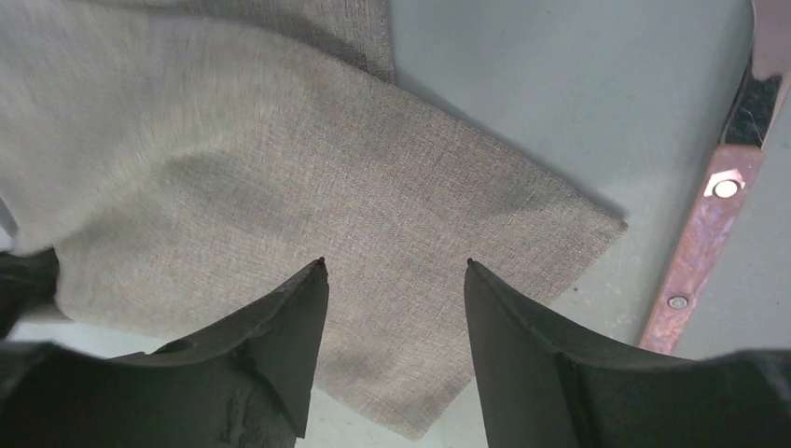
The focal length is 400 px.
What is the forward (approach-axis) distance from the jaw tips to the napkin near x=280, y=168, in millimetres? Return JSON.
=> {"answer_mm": 58}
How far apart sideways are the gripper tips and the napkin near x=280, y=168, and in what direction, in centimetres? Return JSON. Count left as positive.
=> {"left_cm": 5.4}
